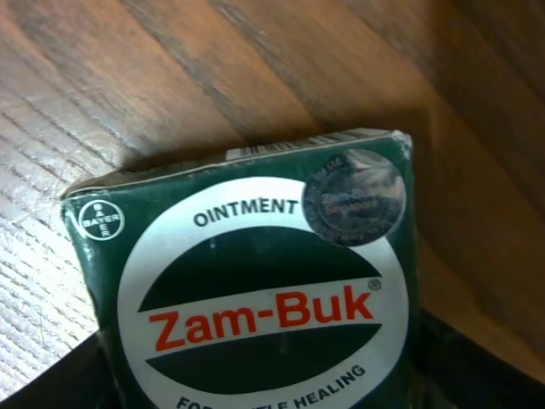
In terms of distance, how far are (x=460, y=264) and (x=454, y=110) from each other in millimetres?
38

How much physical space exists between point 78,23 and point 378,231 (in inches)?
3.01

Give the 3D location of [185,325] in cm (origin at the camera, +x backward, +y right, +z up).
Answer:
(-6.9, -1.6, -2.3)

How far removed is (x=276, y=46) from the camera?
8.1cm

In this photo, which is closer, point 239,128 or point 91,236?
point 91,236

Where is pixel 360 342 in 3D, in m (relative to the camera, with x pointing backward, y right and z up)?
(-0.073, 0.017, -0.027)

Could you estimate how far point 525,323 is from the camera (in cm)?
10.2

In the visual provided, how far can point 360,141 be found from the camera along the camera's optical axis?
0.07m

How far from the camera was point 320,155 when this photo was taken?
6.6 centimetres

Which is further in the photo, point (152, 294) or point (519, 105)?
point (519, 105)

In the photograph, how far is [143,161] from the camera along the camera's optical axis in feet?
0.28

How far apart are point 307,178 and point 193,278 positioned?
0.03 m

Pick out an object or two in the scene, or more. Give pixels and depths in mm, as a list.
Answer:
- dark green Zam-Buk ointment box (256, 283): 69 mm

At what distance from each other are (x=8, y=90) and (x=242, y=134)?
54mm

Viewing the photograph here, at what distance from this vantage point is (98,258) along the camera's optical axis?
0.07 m

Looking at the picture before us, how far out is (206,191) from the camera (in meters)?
0.07

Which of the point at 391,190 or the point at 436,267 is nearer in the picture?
the point at 391,190

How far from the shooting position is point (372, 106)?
0.09 m
